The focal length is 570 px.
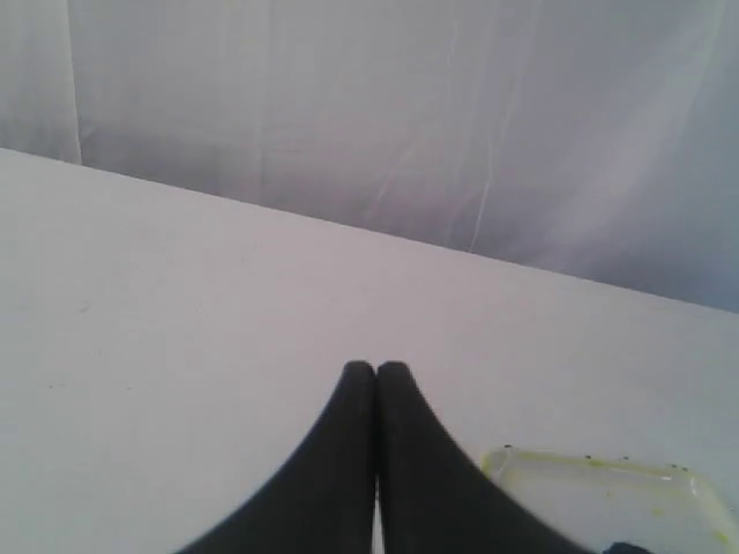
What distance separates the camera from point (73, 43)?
2.401 ft

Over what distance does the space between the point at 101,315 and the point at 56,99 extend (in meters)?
0.421

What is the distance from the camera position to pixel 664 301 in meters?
0.773

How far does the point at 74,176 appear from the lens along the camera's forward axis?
0.750 m

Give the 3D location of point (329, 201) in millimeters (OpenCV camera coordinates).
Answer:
(-56, -70, 808)

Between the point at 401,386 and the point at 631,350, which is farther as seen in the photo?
the point at 631,350

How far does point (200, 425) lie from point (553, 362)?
34.9cm

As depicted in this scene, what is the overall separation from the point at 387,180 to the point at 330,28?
20.9 centimetres

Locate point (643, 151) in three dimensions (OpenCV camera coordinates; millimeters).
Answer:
(351, -126, 733)

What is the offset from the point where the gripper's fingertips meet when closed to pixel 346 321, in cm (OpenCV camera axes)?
(-2.3, 3.9, 44.5)

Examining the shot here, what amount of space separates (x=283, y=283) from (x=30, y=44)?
0.472 metres

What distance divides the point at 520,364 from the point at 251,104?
1.550 feet

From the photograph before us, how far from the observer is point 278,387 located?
0.456 m

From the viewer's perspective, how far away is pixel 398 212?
807 mm

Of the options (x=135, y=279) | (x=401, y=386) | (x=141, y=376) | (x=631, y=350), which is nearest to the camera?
(x=401, y=386)

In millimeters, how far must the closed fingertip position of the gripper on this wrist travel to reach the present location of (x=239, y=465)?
298

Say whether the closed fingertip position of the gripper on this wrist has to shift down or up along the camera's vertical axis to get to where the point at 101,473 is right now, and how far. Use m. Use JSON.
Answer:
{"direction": "down", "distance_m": 0.107}

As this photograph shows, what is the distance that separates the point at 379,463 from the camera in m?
0.100

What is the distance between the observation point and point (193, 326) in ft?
1.659

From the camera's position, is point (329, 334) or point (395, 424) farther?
point (329, 334)

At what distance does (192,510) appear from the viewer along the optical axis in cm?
34.7

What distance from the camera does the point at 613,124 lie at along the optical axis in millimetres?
721

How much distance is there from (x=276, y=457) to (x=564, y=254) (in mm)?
558

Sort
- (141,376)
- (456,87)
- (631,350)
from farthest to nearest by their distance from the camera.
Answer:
(456,87), (631,350), (141,376)

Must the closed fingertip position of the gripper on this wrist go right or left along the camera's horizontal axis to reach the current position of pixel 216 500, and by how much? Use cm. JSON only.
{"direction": "left", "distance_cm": 9.6}

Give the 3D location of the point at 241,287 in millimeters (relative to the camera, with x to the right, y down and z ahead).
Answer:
(-130, 38, 582)

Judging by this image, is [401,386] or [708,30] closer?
[401,386]
